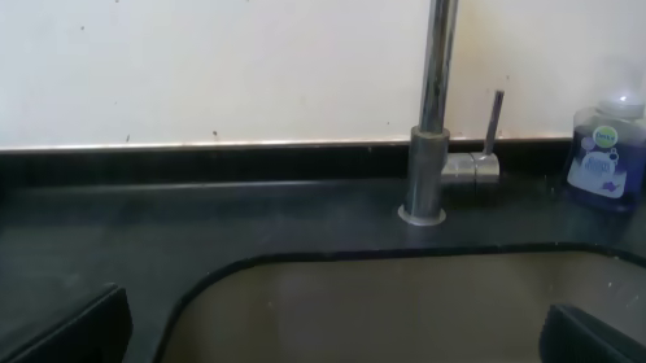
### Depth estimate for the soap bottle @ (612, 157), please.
442 mm

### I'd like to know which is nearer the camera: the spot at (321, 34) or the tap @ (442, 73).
the tap @ (442, 73)

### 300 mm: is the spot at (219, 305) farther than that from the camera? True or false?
true

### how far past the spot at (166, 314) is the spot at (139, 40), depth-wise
121 mm

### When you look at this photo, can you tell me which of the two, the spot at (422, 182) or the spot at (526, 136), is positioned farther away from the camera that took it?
the spot at (526, 136)

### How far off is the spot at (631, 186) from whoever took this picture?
447 mm

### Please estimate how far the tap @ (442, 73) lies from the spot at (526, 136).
220 mm

